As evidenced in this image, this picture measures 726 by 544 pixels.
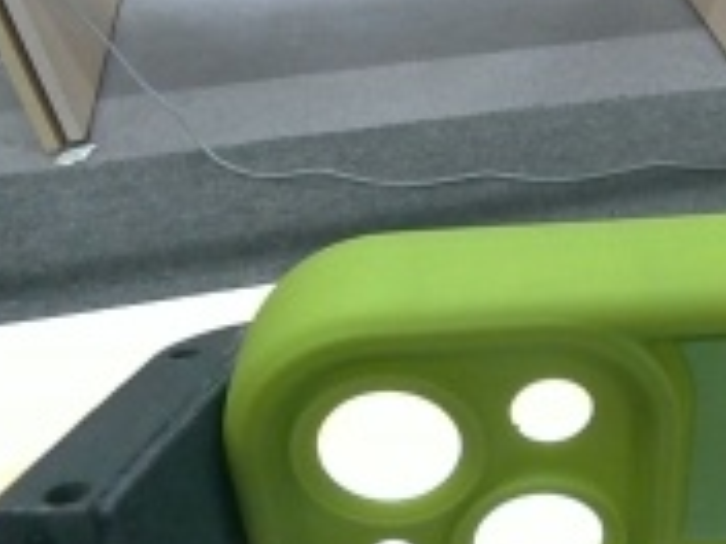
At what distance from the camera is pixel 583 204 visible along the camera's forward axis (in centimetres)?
136.4

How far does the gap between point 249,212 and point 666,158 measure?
671 millimetres

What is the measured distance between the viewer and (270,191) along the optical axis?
1.482 metres

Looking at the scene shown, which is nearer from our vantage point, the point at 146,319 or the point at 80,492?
the point at 80,492

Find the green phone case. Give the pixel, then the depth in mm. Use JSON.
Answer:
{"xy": [645, 496], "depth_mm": 80}

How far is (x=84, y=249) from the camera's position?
1.431 metres

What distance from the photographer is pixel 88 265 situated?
140.4cm

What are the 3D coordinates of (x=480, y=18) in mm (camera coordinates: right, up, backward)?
(242, 513, -1819)

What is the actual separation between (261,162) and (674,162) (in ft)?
2.226

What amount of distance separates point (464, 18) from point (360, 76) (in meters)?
0.283

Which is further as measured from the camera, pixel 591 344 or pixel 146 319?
pixel 146 319

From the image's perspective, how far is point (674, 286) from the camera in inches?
2.86

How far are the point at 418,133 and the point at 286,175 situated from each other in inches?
9.18

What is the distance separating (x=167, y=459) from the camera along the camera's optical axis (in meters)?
0.077

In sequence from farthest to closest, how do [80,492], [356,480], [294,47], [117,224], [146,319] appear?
1. [294,47]
2. [117,224]
3. [146,319]
4. [356,480]
5. [80,492]

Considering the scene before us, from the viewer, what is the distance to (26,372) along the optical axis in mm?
335

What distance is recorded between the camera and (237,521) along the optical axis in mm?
88

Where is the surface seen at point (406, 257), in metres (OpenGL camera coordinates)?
(0.004, 0.001, -0.081)
